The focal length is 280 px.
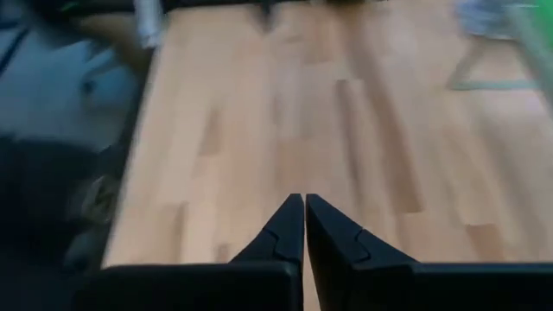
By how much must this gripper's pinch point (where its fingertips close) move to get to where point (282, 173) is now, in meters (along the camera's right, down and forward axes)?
(-0.010, 0.007, 0.280)

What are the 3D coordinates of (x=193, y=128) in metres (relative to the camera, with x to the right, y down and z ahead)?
(-0.139, -0.041, 0.433)

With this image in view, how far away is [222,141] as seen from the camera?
419 mm

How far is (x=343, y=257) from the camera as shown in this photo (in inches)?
2.40

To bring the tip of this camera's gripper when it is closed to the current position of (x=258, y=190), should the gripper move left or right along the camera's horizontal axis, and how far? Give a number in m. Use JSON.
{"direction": "left", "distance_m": 0.043}

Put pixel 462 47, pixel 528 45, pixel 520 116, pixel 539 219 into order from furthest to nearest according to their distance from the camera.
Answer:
1. pixel 462 47
2. pixel 520 116
3. pixel 539 219
4. pixel 528 45

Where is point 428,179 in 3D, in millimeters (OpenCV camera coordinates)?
(196, 33, 374)

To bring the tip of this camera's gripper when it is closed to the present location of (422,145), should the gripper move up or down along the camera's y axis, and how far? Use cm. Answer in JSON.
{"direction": "up", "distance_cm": 3.2}

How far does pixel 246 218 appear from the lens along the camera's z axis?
36.1cm

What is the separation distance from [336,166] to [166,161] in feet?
0.806

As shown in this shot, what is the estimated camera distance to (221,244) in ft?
1.137

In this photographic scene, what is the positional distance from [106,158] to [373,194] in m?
0.366

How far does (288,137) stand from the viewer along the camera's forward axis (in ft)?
1.367

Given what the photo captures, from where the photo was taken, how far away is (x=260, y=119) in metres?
0.435

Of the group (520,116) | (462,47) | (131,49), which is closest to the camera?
(520,116)

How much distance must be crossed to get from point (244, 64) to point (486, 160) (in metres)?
0.404

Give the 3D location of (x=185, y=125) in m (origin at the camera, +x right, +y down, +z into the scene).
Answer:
(-0.152, -0.046, 0.436)

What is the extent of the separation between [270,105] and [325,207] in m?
0.370

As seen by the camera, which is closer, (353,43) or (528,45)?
(528,45)

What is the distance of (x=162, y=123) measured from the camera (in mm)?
441

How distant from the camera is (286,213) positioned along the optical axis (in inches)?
3.34

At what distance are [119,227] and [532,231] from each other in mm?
517

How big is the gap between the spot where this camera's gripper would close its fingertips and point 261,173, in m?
0.284

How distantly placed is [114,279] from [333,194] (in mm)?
349

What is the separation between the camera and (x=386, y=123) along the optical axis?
420mm

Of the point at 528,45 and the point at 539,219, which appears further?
the point at 539,219
